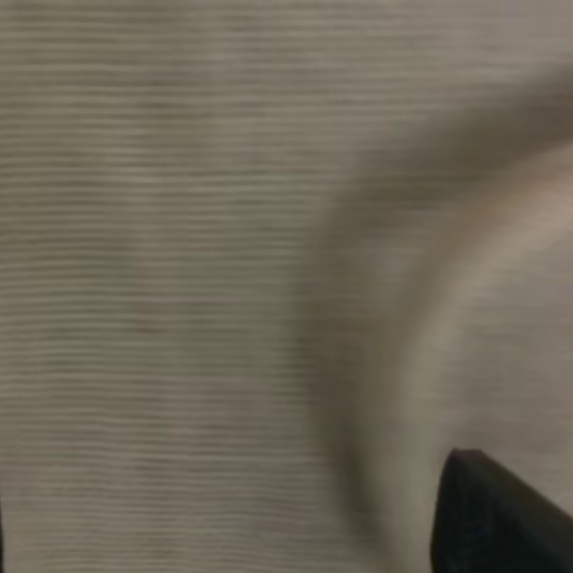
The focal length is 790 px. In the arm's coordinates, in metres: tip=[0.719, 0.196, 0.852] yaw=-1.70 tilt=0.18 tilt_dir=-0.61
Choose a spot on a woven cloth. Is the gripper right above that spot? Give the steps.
Woven cloth: at (150, 261)
Going straight down, the gripper lands at: (191, 404)
Offset right in the picture ≈ -0.008 m
Offset up in the picture ≈ 0.031 m
Picture right, in the arm's axes = (cos(yaw), sin(yaw)) = (cos(-1.70), sin(-1.70)) = (-0.129, -0.992)
Picture up, in the arm's axes = (-sin(yaw), cos(yaw)) = (0.992, -0.129)
Move = offset right * picture right + offset up * picture up = -0.008 * (-0.129, -0.992) + 0.031 * (0.992, -0.129) = (0.032, 0.004) m
Goal = tip + move = (0.719, 0.196) + (0.032, 0.004) = (0.751, 0.200) m
Distance to move = sqrt(0.032^2 + 0.004^2) = 0.032 m
Lined up (within 0.02 m)? 0.032 >= 0.02, so no
